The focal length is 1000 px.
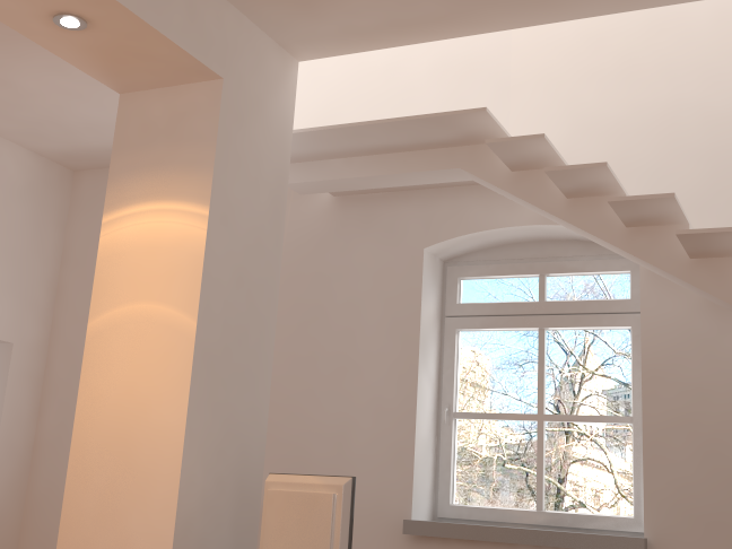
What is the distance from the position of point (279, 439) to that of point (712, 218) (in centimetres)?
291

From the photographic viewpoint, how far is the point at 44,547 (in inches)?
274

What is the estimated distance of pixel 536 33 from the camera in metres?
6.27

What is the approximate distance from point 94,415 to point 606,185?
8.85 ft

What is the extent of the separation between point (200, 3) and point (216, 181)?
32.9 inches

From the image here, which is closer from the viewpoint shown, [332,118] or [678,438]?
[678,438]

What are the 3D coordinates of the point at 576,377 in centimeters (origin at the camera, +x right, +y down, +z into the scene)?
(161, 79, 780)

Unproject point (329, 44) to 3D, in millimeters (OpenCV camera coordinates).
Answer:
(-194, -1219, 5248)

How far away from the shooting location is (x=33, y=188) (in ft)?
23.8

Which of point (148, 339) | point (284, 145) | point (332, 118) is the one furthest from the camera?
point (332, 118)

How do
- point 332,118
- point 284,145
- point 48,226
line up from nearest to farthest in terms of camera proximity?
point 284,145
point 332,118
point 48,226

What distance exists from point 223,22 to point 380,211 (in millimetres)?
2011

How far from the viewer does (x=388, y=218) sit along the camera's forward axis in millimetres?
6410

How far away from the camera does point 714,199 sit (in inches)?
220

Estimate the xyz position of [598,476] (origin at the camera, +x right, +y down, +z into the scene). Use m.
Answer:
(1.71, 1.48, 7.57)

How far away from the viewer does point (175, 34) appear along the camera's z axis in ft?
14.5

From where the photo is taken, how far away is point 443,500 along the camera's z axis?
619cm

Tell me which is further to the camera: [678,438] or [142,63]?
[678,438]

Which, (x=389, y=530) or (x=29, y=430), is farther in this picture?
(x=29, y=430)

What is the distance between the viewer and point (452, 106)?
6.40 metres

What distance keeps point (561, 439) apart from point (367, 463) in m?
2.22

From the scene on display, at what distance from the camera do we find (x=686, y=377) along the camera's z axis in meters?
5.44

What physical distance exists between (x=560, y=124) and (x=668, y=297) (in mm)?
1235
